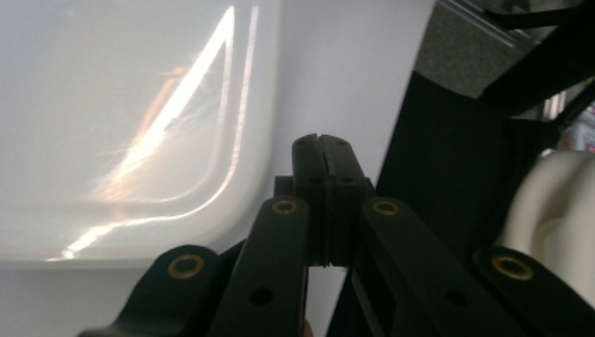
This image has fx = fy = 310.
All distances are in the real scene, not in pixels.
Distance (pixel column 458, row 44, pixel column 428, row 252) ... 1.216 m
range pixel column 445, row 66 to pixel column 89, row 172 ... 1.121 m
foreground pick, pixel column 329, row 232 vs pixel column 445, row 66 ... pixel column 329, row 232
